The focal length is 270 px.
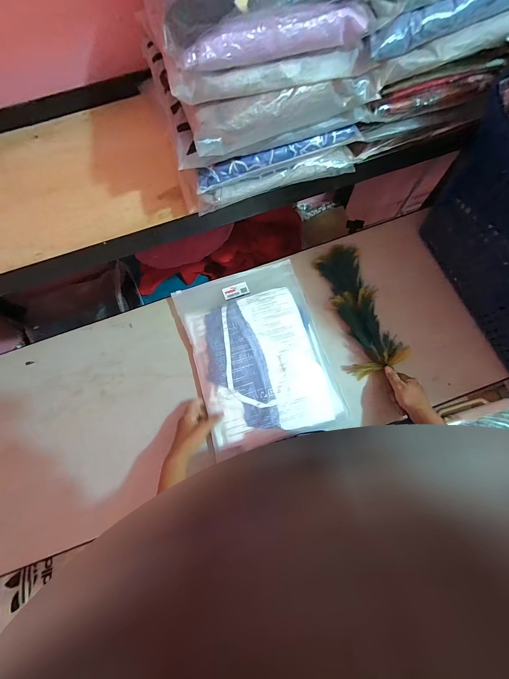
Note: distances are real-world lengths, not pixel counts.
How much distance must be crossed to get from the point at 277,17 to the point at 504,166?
390 mm

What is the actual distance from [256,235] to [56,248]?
580 mm

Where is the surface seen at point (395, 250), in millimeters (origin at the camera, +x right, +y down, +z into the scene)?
(354, -225, 686)

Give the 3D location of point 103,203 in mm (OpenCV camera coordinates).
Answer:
(-303, -274, 546)

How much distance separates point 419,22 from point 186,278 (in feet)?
2.536

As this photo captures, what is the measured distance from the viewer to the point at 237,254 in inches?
36.04

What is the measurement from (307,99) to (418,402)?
0.511m

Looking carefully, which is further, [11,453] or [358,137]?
[11,453]

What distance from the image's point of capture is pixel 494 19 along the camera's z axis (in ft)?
1.162

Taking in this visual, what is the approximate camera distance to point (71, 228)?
526 millimetres

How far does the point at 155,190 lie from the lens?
0.552m

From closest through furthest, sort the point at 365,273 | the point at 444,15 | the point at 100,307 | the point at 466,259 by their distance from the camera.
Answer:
the point at 444,15 → the point at 466,259 → the point at 365,273 → the point at 100,307

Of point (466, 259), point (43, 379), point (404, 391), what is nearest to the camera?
point (404, 391)

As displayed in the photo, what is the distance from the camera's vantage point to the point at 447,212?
567 millimetres

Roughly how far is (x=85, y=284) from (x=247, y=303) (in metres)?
0.864

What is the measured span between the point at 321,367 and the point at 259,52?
508mm

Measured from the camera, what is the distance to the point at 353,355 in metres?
0.611

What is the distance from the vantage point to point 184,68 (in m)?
0.316

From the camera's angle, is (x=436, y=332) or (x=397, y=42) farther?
(x=436, y=332)

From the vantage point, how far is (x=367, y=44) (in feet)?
1.175

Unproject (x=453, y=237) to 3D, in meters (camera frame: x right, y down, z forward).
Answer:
(0.423, -0.216, 0.579)

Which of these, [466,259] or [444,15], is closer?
[444,15]

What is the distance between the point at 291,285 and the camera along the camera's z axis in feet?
2.144
